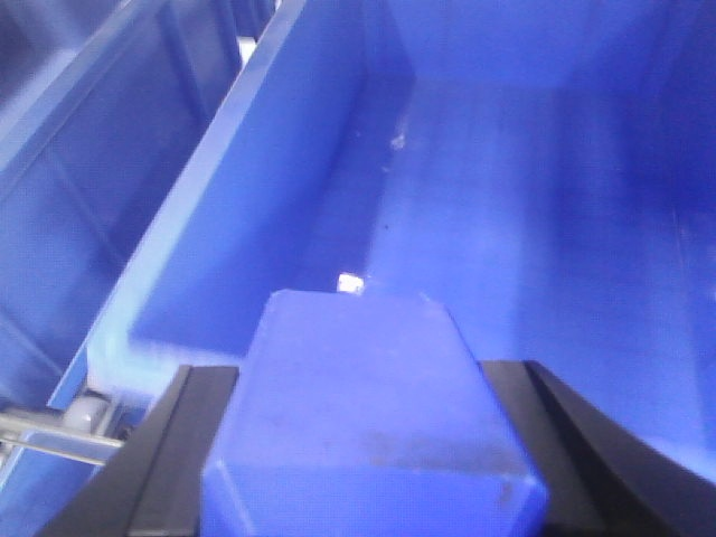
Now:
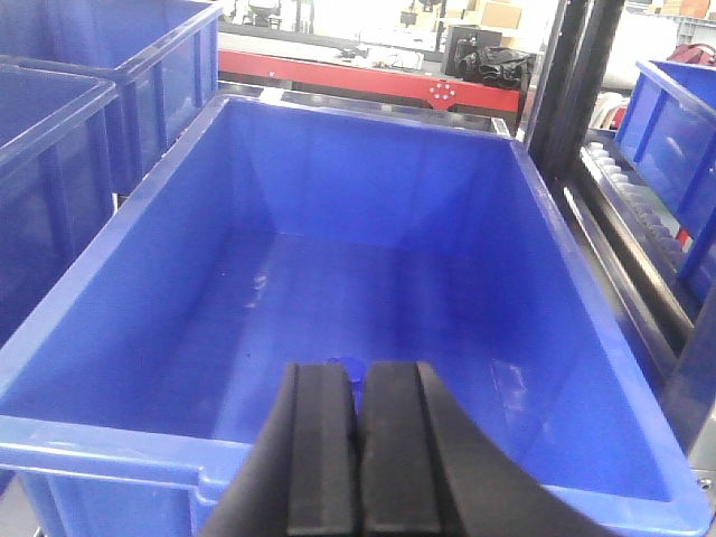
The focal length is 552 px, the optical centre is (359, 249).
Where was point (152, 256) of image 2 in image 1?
[276, 135]
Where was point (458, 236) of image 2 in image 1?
[647, 69]
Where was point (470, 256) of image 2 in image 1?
[661, 95]
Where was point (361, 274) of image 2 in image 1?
[516, 127]
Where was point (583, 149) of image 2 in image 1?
out of view
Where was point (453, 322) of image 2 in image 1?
[632, 186]
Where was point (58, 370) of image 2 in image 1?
[188, 280]
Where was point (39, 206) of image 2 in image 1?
[163, 74]
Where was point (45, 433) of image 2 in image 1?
[173, 365]
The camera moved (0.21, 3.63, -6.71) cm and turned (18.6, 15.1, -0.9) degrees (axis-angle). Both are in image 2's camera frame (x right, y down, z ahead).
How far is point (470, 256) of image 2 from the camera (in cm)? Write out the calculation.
Same point in image 1: (661, 95)
Lens distortion: small
With the camera's turn undone = (661, 95) rotated by (-18.6, -15.1, 0.9) degrees = (486, 288)
Shift in y = 288 − 256 = 32 px
Pixels from centre = 288 − 249 = 39 px
Depth = (focal length × move down − pixels from centre × move ahead) ÷ shift = (552 × 3.63 − 39 × (-6.71)) ÷ 32 = (2003.76 − (-261.69)) ÷ 32 = 2265.45 ÷ 32 = 70.8 cm
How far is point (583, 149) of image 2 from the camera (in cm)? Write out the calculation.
Same point in image 1: out of view, so can't triangulate
Depth by eye ≈ 98.7 cm
